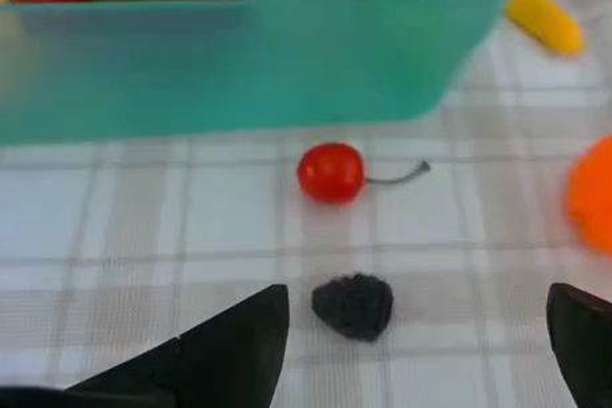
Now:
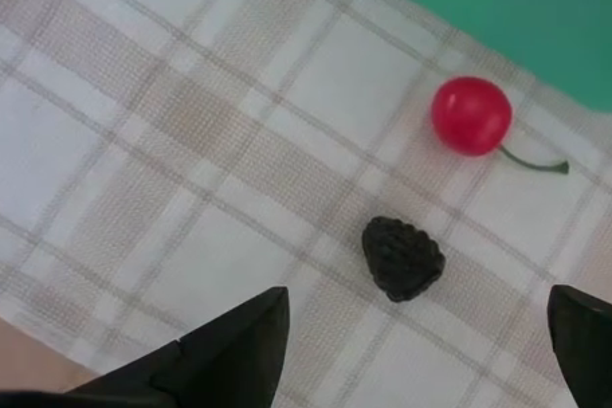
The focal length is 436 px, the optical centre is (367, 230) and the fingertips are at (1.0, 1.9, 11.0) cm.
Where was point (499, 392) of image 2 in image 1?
[509, 356]
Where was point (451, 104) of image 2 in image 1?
[311, 173]
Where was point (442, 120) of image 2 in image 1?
[313, 189]
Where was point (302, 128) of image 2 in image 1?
[214, 265]
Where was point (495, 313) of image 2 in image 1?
[458, 299]
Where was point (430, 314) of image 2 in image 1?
[408, 335]
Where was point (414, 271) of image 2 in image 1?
[369, 304]
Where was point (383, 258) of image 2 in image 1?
[340, 312]
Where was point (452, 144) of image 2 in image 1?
[333, 200]
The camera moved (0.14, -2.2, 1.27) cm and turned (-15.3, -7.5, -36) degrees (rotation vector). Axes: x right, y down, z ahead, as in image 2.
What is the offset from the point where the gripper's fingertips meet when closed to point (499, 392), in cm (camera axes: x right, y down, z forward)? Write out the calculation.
Match in image 1: (509, 356)
Lens distortion: small
Without the rotation = (509, 356) rotated by (15.3, 7.5, 36) degrees = (494, 320)
Disparity in y = 320 - 392 = -72 px
Pixels from centre = 320 - 230 = 90 px
Depth = (focal length · move down - pixels from centre · move ahead) / disparity = (436 · (-2.2) - 90 · 1.27) / (-72) = (-959.2 - 114.3) / (-72) = -1073.5 / (-72) = 14.9 cm
Right of the camera = (x - centre x) · depth / focal length = (499 - 367) · 14.9 / 436 = 4.5 cm
Down from the camera = (y - centre y) · depth / focal length = (392 - 230) · 14.9 / 436 = 5.5 cm
From the fingertips = (right, down, depth) - fingertips = (4.5, 5.5, 14.9) - (1.0, 1.9, 11.0) = (3.5, 3.6, 3.9) cm
Between the fingers? no
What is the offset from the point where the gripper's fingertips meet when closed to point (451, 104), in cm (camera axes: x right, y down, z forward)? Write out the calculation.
Match in image 1: (311, 173)
Lens distortion: small
Without the rotation = (311, 173) rotated by (15.3, 7.5, 36) degrees = (448, 49)
Disparity in y = 49 - 104 = -55 px
Pixels from centre = 49 - 230 = -181 px
Depth = (focal length · move down - pixels from centre · move ahead) / disparity = (436 · (-2.2) - (-181) · 1.27) / (-55) = (-959.2 - (-229.87)) / (-55) = -729.33 / (-55) = 13.3 cm
Right of the camera = (x - centre x) · depth / focal length = (451 - 367) · 13.3 / 436 = 2.6 cm
Down from the camera = (y - centre y) · depth / focal length = (104 - 230) · 13.3 / 436 = -3.8 cm
From the fingertips = (right, down, depth) - fingertips = (2.6, -3.8, 13.3) - (1.0, 1.9, 11.0) = (1.6, -5.7, 2.3) cm
Between the fingers? no
